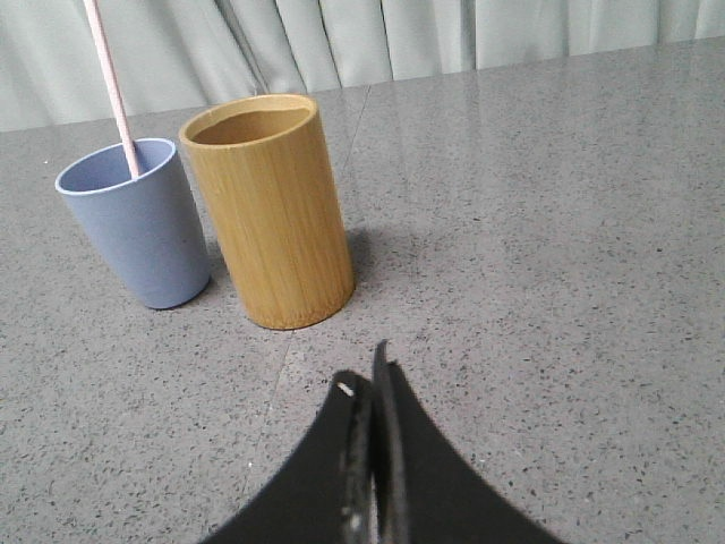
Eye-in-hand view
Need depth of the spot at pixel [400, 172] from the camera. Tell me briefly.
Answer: Maybe 20.7 inches.
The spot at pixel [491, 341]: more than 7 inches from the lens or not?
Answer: Yes
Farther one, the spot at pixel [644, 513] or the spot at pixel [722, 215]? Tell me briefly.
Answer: The spot at pixel [722, 215], by depth.
